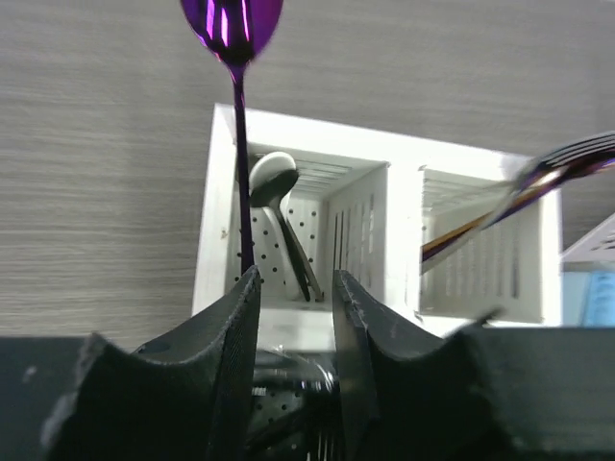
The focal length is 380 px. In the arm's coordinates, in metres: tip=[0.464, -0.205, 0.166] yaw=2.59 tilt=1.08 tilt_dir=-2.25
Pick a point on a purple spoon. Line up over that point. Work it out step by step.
Purple spoon: pixel (235, 29)
Going straight down, the gripper lands at: (257, 291)
Gap right in the image: about -0.028 m
Gap up in the image: about 0.090 m
Image right, in the arm's axes = (cos(yaw), sin(yaw)) = (cos(2.59), sin(2.59)) = (-0.852, 0.524)
Image up, in the arm's axes = (-sin(yaw), cos(yaw)) = (-0.524, -0.852)
Move = gap right * image right + gap up * image up = -0.028 * (-0.852, 0.524) + 0.090 * (-0.524, -0.852) = (-0.023, -0.091) m
Target = tip + move = (0.464, -0.205) + (-0.023, -0.091) = (0.441, -0.296) m
Distance to move = sqrt((-0.023)^2 + (-0.091)^2) = 0.094 m
Lined up already (within 0.02 m)? 0.094 >= 0.02, so no
